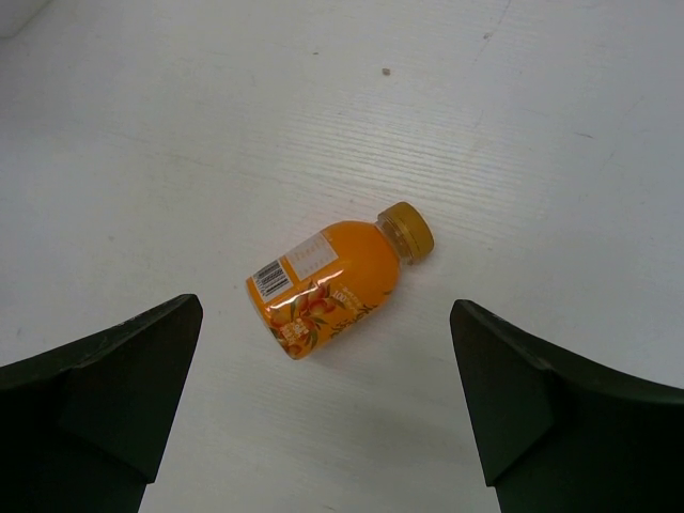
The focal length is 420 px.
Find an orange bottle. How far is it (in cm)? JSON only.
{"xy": [324, 285], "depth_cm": 24.7}
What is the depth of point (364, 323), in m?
0.312
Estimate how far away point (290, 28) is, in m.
0.324
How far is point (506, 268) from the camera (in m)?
0.294
